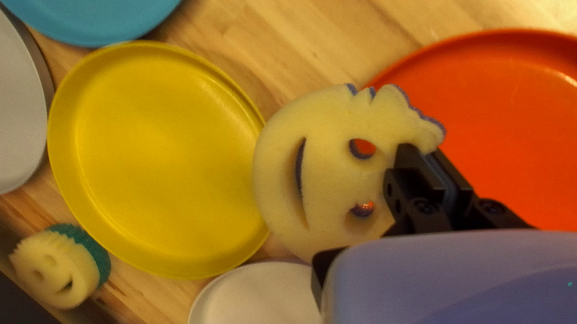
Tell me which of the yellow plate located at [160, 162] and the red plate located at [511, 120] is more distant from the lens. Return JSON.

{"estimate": "yellow plate"}

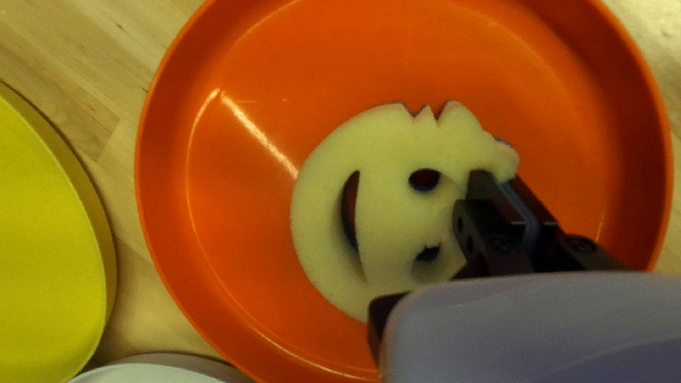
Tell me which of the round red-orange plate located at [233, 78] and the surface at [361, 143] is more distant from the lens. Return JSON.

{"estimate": "round red-orange plate located at [233, 78]"}

